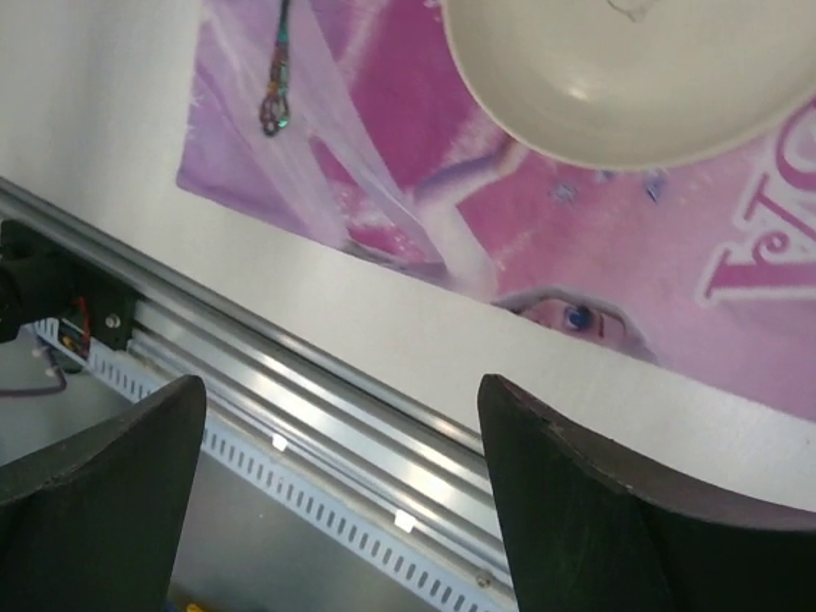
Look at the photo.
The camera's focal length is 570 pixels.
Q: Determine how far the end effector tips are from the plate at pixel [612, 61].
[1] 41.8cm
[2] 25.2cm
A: 2
